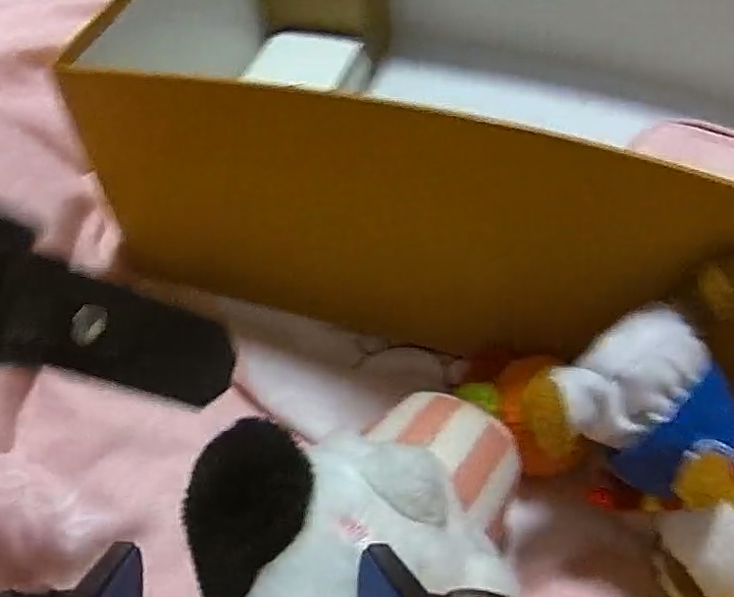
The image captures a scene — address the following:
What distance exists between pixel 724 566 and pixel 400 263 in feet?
0.49

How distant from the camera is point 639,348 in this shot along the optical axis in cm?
20.4

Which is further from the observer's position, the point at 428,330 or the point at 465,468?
the point at 428,330

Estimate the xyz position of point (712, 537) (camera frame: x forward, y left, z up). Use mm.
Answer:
(182, -99, -63)

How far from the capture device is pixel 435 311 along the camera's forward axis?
277mm

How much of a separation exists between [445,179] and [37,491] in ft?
0.58

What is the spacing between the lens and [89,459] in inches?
9.89

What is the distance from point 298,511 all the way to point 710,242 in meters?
0.14

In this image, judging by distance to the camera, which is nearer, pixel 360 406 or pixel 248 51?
pixel 360 406

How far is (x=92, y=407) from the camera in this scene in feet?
0.88

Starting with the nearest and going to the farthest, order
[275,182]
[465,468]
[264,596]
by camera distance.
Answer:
1. [264,596]
2. [465,468]
3. [275,182]

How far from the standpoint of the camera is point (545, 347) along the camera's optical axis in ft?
0.88

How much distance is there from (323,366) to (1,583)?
0.484ft

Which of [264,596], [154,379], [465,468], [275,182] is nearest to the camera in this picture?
[154,379]

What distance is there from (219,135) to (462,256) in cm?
9.2

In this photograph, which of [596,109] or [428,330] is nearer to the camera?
[428,330]

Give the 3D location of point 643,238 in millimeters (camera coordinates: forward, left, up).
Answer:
(213, -84, 20)

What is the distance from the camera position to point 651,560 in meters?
0.23

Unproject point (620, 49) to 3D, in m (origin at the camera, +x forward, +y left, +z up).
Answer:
(0.384, -0.147, 0.142)

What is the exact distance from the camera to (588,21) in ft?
1.24

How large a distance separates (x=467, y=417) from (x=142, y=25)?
0.682ft

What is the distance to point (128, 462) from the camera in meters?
0.25

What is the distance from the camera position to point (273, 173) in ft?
0.82
